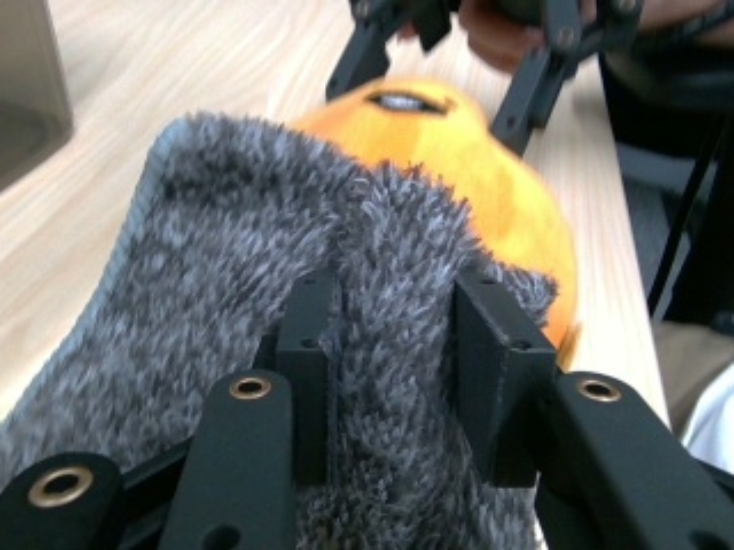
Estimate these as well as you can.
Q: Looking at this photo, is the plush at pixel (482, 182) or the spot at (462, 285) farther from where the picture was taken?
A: the plush at pixel (482, 182)
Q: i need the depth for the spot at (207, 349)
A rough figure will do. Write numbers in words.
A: eleven centimetres
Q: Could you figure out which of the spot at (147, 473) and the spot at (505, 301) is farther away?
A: the spot at (505, 301)
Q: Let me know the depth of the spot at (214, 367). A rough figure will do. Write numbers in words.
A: ten centimetres
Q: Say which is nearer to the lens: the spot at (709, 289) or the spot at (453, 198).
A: the spot at (453, 198)
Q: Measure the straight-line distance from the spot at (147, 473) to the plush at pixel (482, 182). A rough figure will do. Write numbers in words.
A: twelve centimetres
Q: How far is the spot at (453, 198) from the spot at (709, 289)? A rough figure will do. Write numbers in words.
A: forty-five centimetres
